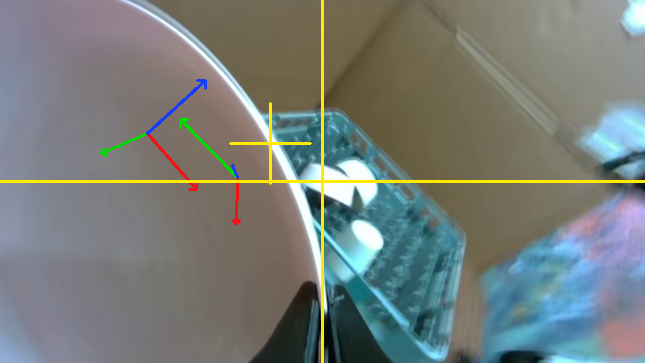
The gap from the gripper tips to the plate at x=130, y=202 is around 75 mm.
